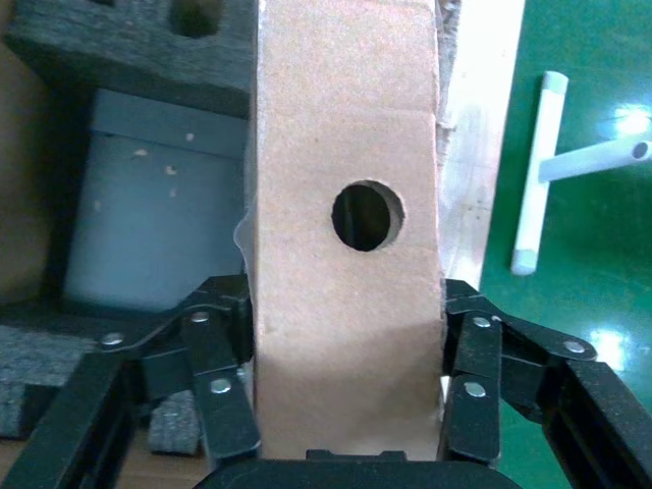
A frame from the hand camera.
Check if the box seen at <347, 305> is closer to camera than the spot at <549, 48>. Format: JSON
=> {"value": true}
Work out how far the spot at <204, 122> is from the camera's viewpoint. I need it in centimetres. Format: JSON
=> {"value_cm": 43.3}
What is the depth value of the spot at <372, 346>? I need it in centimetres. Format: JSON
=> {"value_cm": 11.7}
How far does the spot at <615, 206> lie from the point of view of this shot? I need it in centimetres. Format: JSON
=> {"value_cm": 130.3}
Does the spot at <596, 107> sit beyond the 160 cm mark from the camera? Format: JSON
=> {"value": false}
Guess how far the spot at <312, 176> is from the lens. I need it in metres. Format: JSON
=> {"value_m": 0.115}
